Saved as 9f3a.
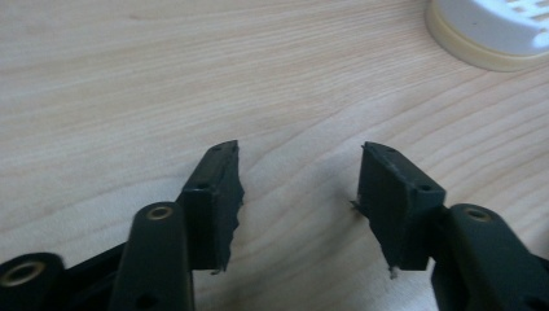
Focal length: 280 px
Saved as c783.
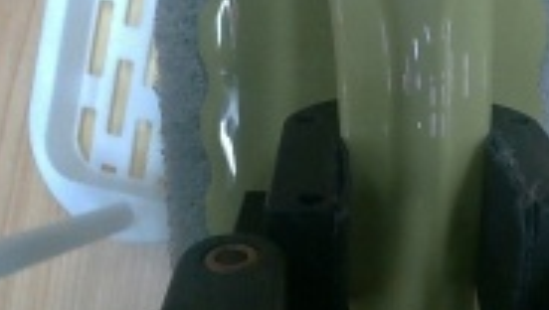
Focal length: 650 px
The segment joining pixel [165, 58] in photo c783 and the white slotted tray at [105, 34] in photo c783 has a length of seventy-three millimetres.
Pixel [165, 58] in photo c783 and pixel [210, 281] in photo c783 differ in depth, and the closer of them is pixel [210, 281] in photo c783.
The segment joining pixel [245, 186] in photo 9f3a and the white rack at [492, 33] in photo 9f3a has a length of one hundred thirty-nine millimetres.
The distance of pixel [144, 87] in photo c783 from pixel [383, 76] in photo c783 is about one hundred fifteen millimetres.
